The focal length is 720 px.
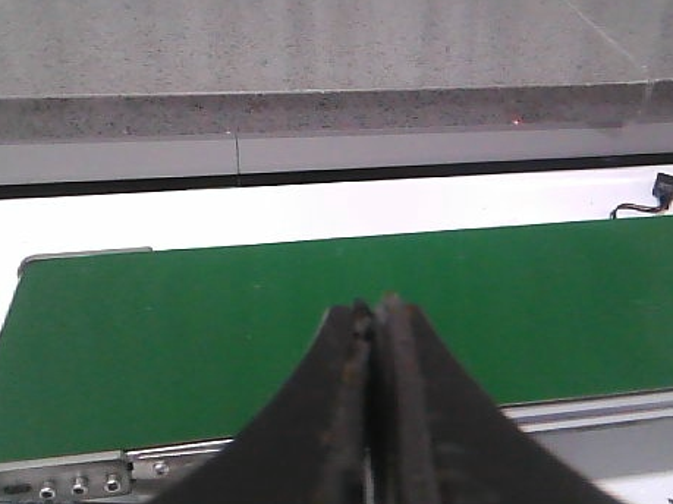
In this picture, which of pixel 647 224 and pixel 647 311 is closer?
pixel 647 311

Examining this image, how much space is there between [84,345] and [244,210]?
0.242 metres

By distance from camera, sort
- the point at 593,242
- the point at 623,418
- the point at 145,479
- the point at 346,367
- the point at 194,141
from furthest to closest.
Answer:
1. the point at 194,141
2. the point at 593,242
3. the point at 623,418
4. the point at 145,479
5. the point at 346,367

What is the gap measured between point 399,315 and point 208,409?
0.923 feet

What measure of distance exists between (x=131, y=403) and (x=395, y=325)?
298 millimetres

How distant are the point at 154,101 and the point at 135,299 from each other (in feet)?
0.725

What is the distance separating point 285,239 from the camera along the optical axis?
1.945 feet

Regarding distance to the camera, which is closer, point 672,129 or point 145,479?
point 145,479

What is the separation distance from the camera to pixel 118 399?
37.7 cm

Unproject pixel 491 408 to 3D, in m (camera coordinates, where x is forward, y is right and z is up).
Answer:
(0.083, 0.018, -0.018)

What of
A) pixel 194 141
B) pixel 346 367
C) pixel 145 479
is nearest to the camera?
pixel 346 367

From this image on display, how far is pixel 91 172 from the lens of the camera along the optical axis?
2.097ft

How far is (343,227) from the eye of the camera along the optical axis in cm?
60.6

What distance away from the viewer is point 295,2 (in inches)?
30.72

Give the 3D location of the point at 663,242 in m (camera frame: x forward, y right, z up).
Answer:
(0.479, 0.220, 0.006)

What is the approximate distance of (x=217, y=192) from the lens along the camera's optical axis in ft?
2.112

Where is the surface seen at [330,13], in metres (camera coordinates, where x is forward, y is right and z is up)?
(0.753, -0.007, 0.255)

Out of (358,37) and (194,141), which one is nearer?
(194,141)

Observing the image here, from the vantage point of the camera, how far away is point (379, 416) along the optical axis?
107mm

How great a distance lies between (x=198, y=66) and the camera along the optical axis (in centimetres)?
63.5

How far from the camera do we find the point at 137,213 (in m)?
0.618

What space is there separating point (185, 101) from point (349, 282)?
0.804 ft

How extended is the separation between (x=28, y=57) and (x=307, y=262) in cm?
35.6
